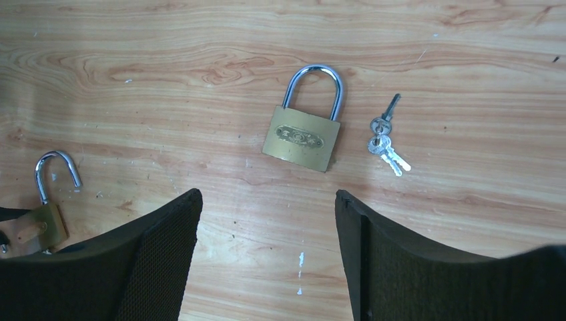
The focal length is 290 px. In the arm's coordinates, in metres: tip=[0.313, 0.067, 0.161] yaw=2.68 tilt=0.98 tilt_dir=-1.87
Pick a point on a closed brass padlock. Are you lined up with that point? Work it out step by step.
Closed brass padlock: at (302, 142)
Spot straight below the gripper: (307, 191)
Offset right in the image ≈ -0.003 m
Offset up in the image ≈ 0.047 m
Image right, in the arm's axes = (cos(yaw), sin(yaw)) = (cos(2.68), sin(2.68)) = (-0.895, 0.445)
Image up, in the arm's axes = (-sin(yaw), cos(yaw)) = (-0.445, -0.895)
Move = offset right × image right + offset up × image up = -0.003 × (-0.895, 0.445) + 0.047 × (-0.445, -0.895) = (-0.018, -0.043) m
New position = tip + move = (0.313, 0.067) + (-0.018, -0.043) = (0.295, 0.024) m
Distance to move = √((-0.018)² + (-0.043)²) = 0.047 m
Lined up (within 0.02 m)? 0.047 ≥ 0.02, so no
